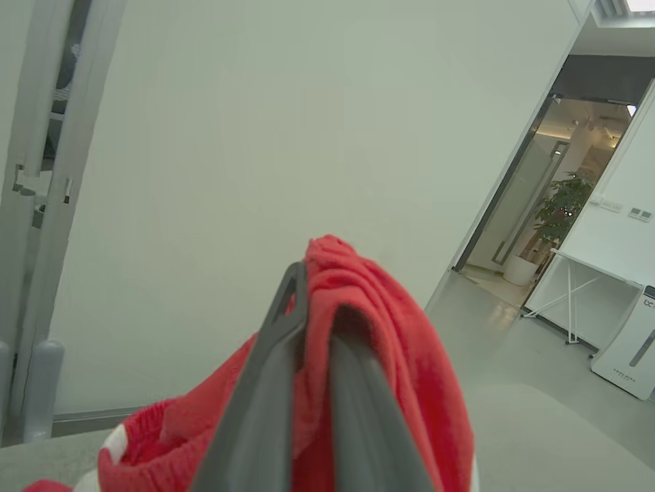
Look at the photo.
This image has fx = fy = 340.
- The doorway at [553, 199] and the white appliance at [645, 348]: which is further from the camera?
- I'd go with the doorway.
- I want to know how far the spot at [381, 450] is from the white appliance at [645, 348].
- My estimate is 3.20 meters.
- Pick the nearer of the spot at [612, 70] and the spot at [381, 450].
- The spot at [381, 450] is nearer.
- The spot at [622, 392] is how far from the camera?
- Around 2.43 meters.
